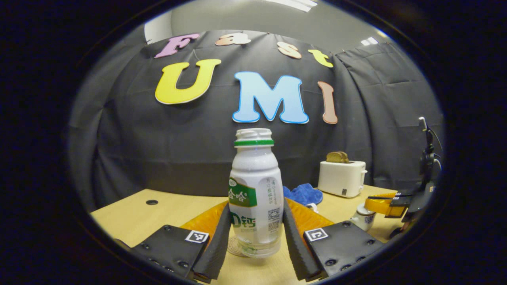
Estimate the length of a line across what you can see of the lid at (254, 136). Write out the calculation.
Real size ≈ 3.2 cm
Edges: (236, 137), (270, 136)
Size in pixels = √((270 − 236)² + (137 − 136)²) = 34 px
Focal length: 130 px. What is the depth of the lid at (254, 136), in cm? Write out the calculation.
Depth = focal length × real size ÷ size in pixels = 130 × 3.2 ÷ 34 = 12.2 cm
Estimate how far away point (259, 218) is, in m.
0.098
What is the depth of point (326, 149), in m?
0.656
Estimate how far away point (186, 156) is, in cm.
49.9
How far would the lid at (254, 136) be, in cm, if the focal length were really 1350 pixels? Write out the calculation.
Depth = focal length × real size ÷ size in pixels = 1350 × 3.2 ÷ 34 = 127.1 cm
